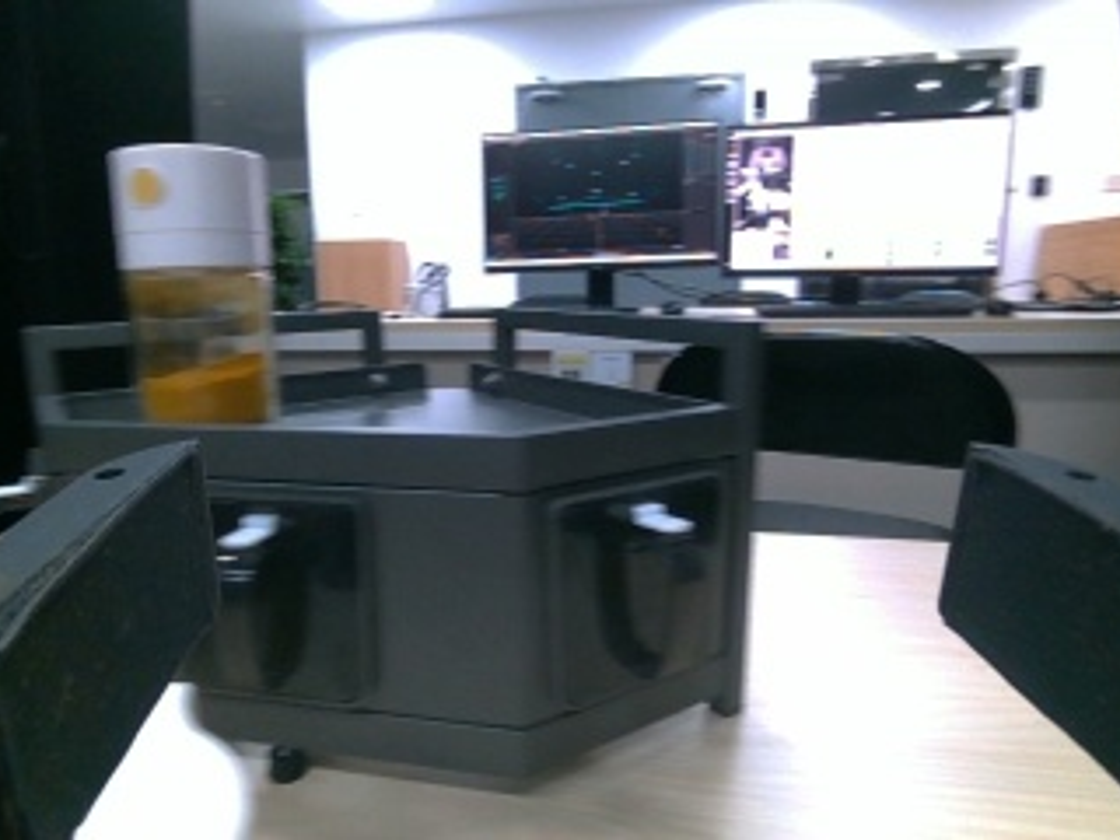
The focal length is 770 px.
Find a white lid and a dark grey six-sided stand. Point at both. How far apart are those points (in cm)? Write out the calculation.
White lid: pixel (190, 211), depth ≈ 25.3 cm
Dark grey six-sided stand: pixel (467, 540), depth ≈ 21.7 cm
Offset across the image ≈ 14.0 cm
Depth offset = 25.3 - 21.7 = 3.6 cm
Distance = sqrt(offset across the image^2 + depth offset^2) = sqrt(14.0^2 + 3.6^2) = 14.5 cm
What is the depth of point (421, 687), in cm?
22.7
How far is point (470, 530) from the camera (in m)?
0.22
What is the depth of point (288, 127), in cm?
417.4
